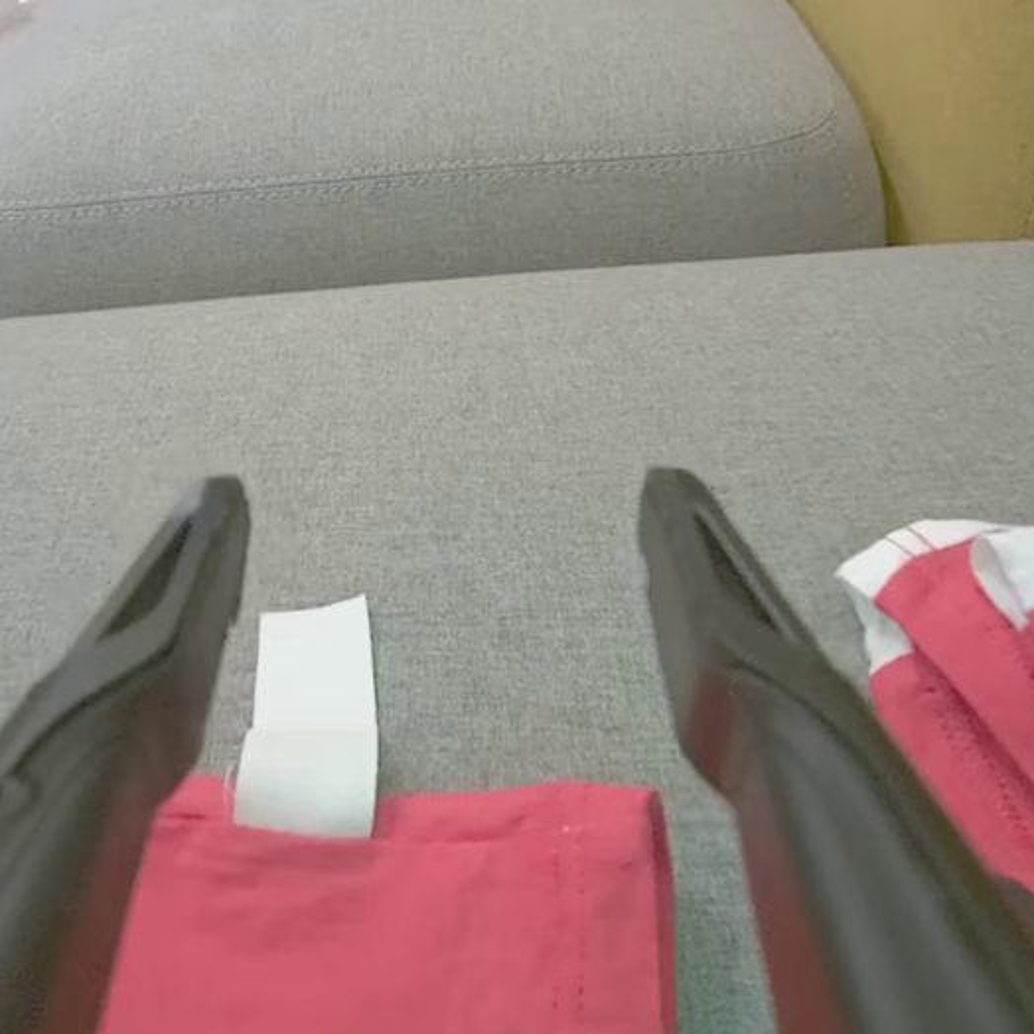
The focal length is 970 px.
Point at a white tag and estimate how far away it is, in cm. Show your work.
Pixel: (308, 713)
Edge pixels: (253, 710), (377, 718)
Size in the image = sqrt((377 - 253)^2 + (718 - 710)^2) = 124 px
True size ≈ 2.6 cm
Distance from the camera = focal length * true size / size in the image = 970 * 2.6 / 124 = 20.3 cm
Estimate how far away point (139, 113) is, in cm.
54.2
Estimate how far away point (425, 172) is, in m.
0.501
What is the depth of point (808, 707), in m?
0.076
